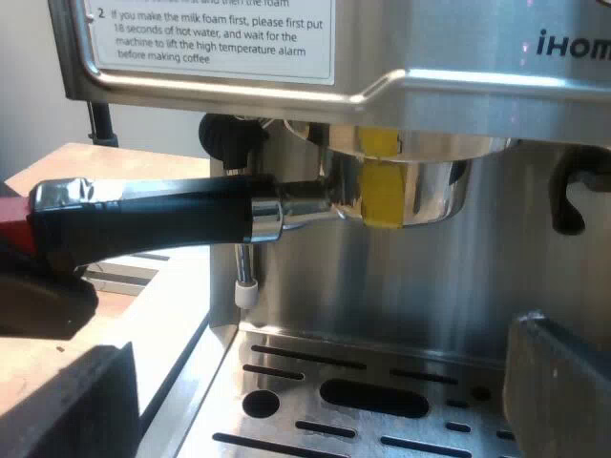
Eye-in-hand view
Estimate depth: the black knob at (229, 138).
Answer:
That's 28 cm.
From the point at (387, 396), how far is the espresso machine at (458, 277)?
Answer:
Looks like 7 cm.
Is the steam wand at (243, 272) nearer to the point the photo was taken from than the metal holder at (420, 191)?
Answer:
no
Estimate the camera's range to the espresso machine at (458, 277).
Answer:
About 31 cm.
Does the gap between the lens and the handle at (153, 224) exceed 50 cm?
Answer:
no
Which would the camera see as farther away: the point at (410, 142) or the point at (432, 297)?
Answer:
The point at (432, 297) is deeper.
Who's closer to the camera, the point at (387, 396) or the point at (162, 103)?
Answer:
The point at (162, 103) is closer.
